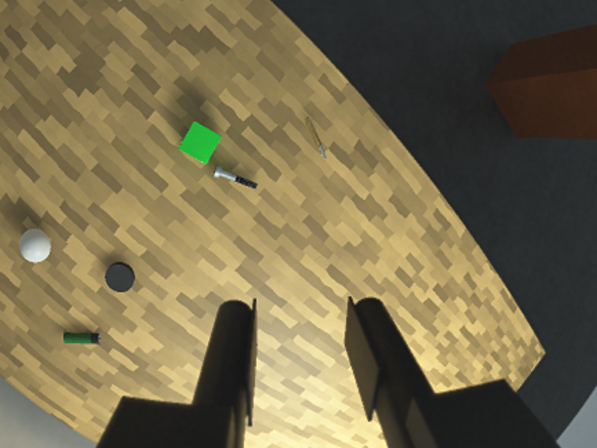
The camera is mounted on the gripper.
Q: Break down the path from the hand to the plug into its three gripper-frame parts.
A: right: 0.041 metres, up: 0.052 metres and forward: 0.330 metres
Q: How far across, left or right, is the ball from the jaws?
A: left: 0.277 metres
Q: What is the remaining forward travel for the fingers to reach the cap?
A: approximately 0.265 metres
Q: hand lined up w/ the bolt to within 0.02 metres?
A: no
Q: Gripper-to-battery alignment offset, please.
A: left: 0.252 metres and down: 0.193 metres
